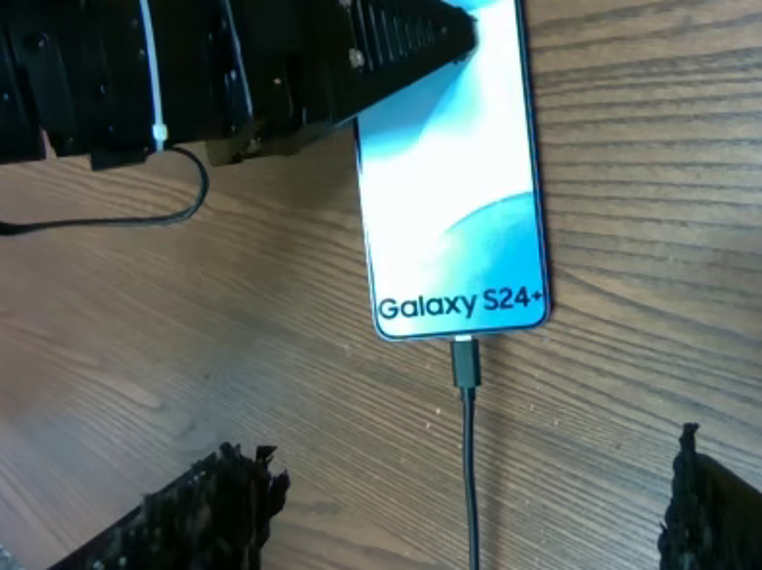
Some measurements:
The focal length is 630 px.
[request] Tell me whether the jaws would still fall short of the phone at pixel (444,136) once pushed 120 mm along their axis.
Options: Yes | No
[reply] Yes
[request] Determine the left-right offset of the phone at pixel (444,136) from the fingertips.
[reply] Left by 1.4 cm
